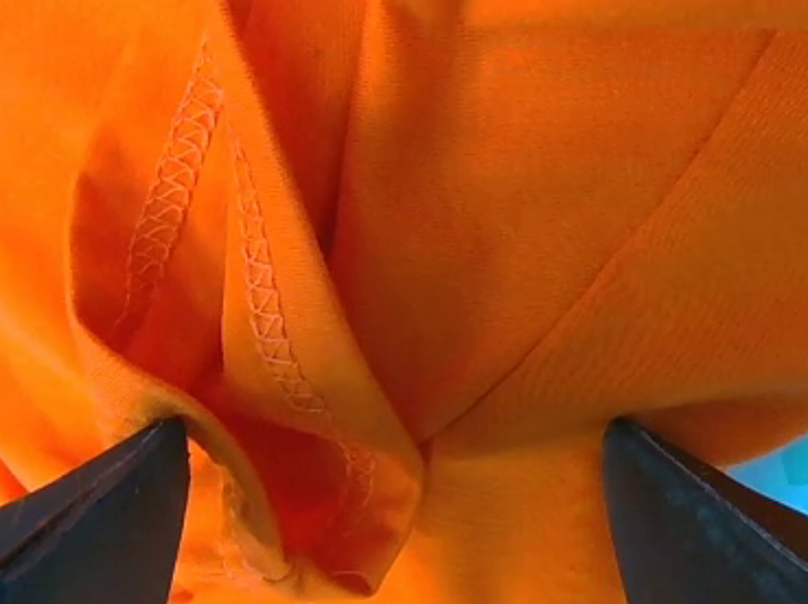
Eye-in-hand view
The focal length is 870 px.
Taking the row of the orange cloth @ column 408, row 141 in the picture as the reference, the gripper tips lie below it.
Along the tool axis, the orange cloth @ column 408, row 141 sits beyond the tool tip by 2.1 cm.
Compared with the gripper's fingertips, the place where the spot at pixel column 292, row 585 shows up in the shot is lower.
